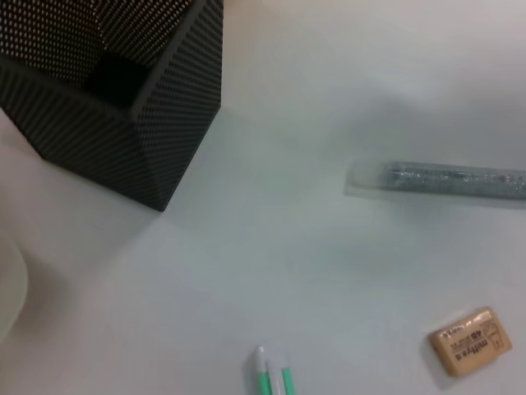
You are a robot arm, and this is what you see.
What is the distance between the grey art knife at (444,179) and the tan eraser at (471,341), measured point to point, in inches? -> 3.2 in
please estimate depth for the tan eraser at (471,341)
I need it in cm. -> 23.8 cm
